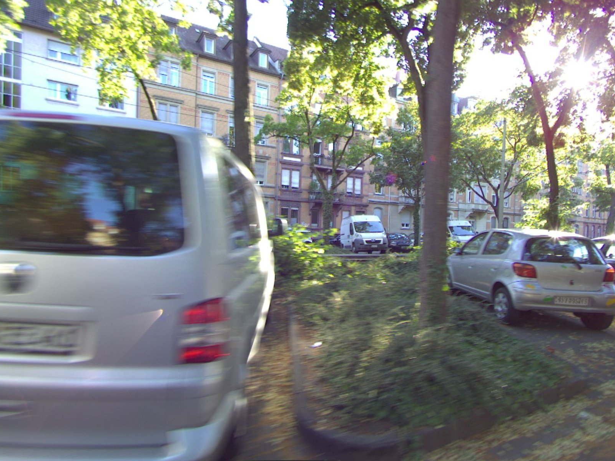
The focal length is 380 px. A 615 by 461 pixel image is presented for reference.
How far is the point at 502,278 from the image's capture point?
6.03 metres

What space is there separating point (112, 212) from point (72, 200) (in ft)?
0.58

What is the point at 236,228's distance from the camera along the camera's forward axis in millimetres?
2507

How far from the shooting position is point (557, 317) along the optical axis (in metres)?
6.49

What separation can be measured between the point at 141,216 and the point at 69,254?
0.32m

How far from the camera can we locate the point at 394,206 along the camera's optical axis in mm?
45235

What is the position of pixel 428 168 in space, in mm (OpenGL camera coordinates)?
(1215, 601, -3851)

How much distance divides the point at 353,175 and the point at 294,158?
25.4 ft

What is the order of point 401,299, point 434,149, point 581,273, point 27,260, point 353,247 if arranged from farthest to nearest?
point 353,247
point 581,273
point 401,299
point 434,149
point 27,260

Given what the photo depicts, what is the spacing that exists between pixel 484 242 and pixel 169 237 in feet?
22.1

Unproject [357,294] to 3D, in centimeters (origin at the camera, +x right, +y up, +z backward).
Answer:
(73, -90, -559)

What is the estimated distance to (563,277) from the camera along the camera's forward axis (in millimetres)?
5877

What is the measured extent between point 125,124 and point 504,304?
20.2ft

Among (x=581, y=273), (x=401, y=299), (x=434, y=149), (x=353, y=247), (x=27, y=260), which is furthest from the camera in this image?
(x=353, y=247)

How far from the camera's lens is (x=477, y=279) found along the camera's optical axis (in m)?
6.96

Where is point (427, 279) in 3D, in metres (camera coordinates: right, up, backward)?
(1.21, -0.48, -3.86)

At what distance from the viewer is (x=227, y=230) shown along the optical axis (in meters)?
2.10

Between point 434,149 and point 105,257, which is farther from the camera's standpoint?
point 434,149

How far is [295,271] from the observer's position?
25.4 feet

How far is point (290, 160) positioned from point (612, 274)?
109 feet

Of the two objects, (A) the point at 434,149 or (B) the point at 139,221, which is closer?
(B) the point at 139,221

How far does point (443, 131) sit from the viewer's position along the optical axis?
12.6ft

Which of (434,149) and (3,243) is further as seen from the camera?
(434,149)
